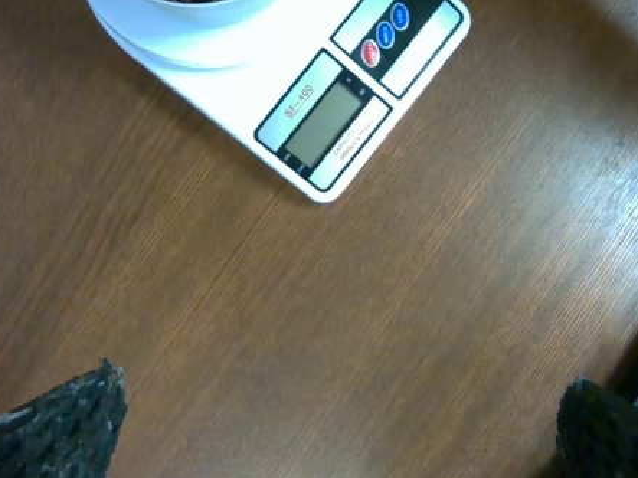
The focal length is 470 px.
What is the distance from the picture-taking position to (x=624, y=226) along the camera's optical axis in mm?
298

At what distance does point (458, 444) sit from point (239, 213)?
0.675 ft

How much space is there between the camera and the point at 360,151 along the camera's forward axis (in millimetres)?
283

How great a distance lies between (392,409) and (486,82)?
22.1 cm

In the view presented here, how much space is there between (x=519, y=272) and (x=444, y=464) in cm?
13.4

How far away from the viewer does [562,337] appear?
0.299m

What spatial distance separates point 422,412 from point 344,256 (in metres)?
0.113

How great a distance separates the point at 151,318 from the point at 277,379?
0.087 m

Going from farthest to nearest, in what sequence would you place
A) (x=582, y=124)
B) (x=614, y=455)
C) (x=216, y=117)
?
1. (x=582, y=124)
2. (x=216, y=117)
3. (x=614, y=455)

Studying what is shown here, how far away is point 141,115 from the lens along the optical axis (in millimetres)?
299

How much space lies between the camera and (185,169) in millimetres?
299

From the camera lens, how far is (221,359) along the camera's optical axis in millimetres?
300

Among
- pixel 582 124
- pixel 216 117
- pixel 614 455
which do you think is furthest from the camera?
pixel 582 124

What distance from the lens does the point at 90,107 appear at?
0.300 metres

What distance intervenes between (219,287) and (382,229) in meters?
0.109

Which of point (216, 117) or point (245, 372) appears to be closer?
point (216, 117)

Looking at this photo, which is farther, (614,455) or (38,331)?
(38,331)

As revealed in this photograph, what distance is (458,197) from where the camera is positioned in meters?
0.299

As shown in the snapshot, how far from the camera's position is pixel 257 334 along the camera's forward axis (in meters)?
0.300

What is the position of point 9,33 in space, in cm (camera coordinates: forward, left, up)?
(30.0, 19.2, 12.8)

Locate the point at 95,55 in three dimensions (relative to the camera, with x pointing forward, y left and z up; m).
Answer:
(0.299, 0.139, 0.115)

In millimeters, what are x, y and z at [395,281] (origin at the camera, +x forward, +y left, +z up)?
(299, -49, -27)
